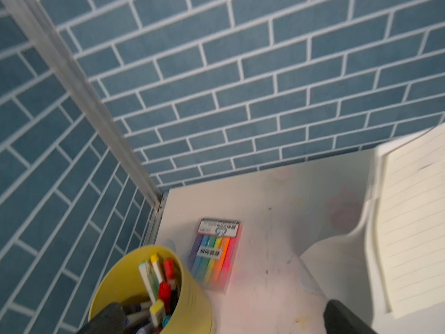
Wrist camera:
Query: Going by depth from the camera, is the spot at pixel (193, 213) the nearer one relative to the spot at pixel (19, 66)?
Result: No.
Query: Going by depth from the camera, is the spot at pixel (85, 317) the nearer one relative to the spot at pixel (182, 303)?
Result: No.
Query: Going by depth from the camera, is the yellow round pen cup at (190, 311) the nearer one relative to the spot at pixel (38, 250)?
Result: Yes.
